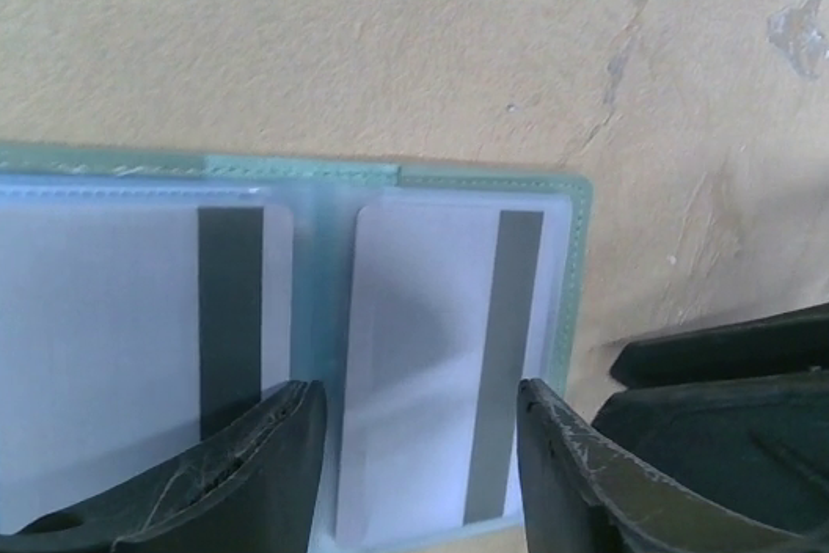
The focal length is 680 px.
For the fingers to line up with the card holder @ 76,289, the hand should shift 2.5 in left.
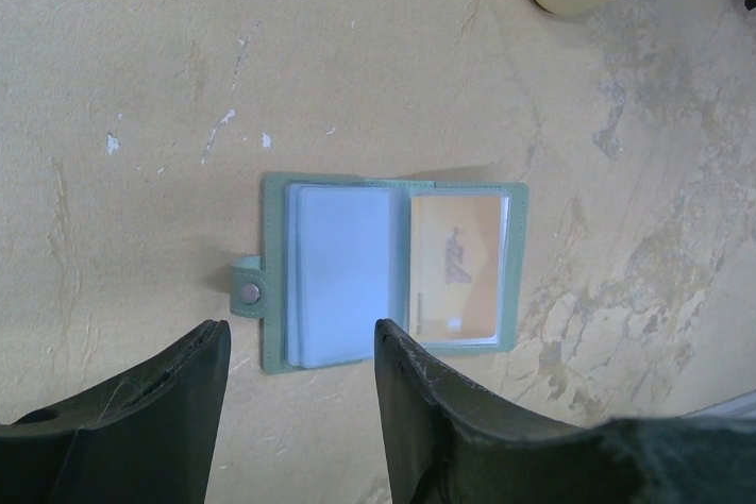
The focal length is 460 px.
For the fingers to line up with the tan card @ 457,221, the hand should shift 3.3 in right.
